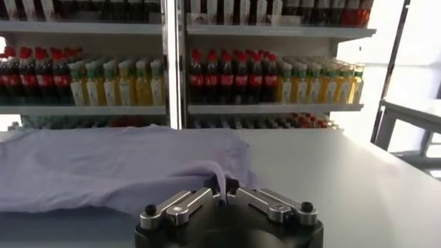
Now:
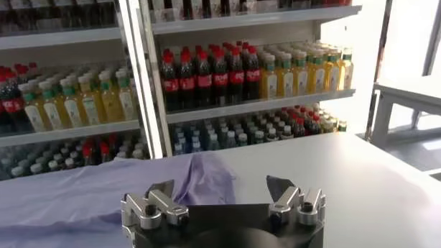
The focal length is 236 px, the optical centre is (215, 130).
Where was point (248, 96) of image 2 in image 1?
[264, 99]
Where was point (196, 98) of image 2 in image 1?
[217, 94]
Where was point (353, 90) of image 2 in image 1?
[361, 105]
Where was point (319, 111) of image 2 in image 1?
[328, 123]
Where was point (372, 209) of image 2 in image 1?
[350, 175]
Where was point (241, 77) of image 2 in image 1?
[259, 81]
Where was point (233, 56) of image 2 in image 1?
[255, 61]
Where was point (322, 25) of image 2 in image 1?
[339, 44]
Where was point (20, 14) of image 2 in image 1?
[81, 5]
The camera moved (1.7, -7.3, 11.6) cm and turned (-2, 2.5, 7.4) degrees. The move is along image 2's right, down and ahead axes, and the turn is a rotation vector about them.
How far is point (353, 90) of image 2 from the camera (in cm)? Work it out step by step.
In image 1: (361, 105)
Lens distortion: small
Corrected for the turn = (361, 105) rotated by (2, -2.5, -7.4) degrees = (343, 80)
Disparity in x = 343 - 353 = -10 px
Pixels from centre = 343 - 215 = 128 px
Depth = (focal length * move right - pixels from centre * move ahead) / disparity = (236 * 1.7 - 128 * 11.6) / (-10) = (401.2 - 1484.8) / (-10) = -1083.6 / (-10) = 108.4 cm
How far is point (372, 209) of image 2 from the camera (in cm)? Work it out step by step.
In image 1: (350, 175)
Lens distortion: small
Corrected for the turn = (350, 175) rotated by (2, -2.5, -7.4) degrees = (340, 149)
Disparity in y = 149 - 209 = -60 px
Pixels from centre = 149 - 130 = 19 px
Depth = (focal length * move down - pixels from centre * move ahead) / disparity = (236 * (-7.3) - 19 * 11.6) / (-60) = (-1722.8 - 220.4) / (-60) = -1943.2 / (-60) = 32.4 cm
